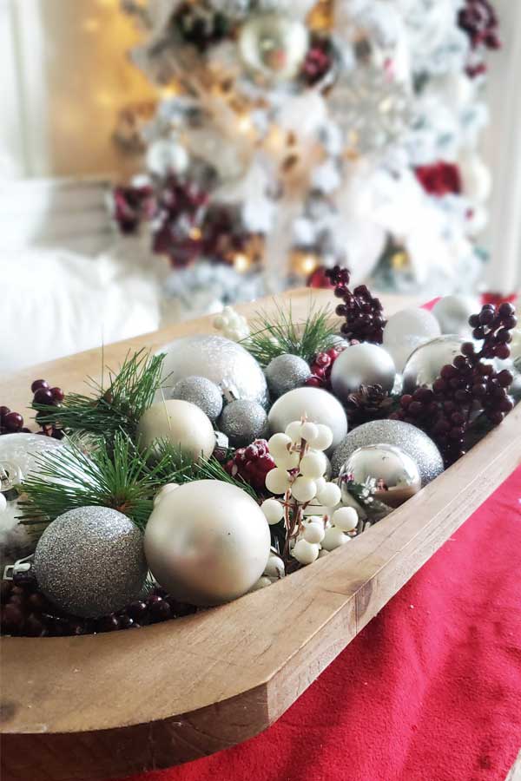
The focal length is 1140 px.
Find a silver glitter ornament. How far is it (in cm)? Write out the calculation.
Location: (91, 561)
Edges: (35, 572), (143, 551)
Apparent span = √((143 − 35)² + (572 − 551)²) = 110 px
Real span ≈ 6.4 cm
Depth = focal length × real span ÷ apparent span = 1140 × 6.4 ÷ 110 = 66.3 cm
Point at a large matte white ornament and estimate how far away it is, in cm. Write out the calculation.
Location: (207, 542)
Edges: (158, 582), (256, 503)
Apparent span = √((256 − 158)² + (582 − 503)²) = 126 px
Real span ≈ 7.2 cm
Depth = focal length × real span ÷ apparent span = 1140 × 7.2 ÷ 126 = 65.1 cm
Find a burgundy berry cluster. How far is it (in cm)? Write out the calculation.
Location: (357, 309)
Edges: (333, 266), (377, 344)
Apparent span = √((377 − 333)² + (344 − 266)²) = 90 px
Real span ≈ 8.0 cm
Depth = focal length × real span ÷ apparent span = 1140 × 8.0 ÷ 90 = 101.3 cm
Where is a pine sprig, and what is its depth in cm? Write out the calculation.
Location: (110, 480)
Edges: (22, 490), (251, 487)
Apparent span = √((251 − 22)² + (490 − 487)²) = 229 px
Real span ≈ 14.5 cm
Depth = focal length × real span ÷ apparent span = 1140 × 14.5 ÷ 229 = 72.2 cm
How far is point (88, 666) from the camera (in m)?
0.593
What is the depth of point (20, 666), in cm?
59.6
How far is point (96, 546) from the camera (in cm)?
65.4
